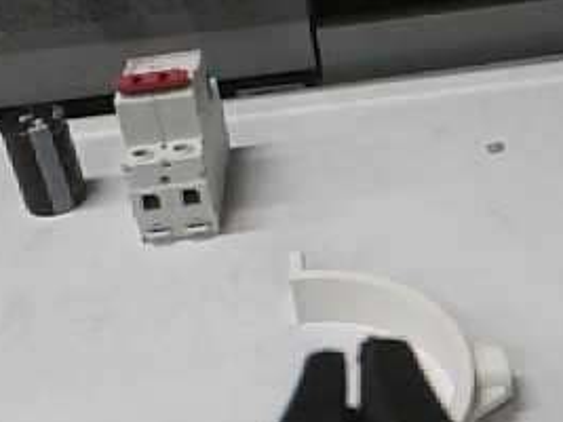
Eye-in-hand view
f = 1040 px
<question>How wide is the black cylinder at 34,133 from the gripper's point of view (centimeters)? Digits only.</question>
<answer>2.8</answer>
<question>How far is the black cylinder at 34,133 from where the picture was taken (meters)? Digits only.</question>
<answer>0.472</answer>
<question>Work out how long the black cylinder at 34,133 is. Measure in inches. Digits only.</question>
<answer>2.0</answer>
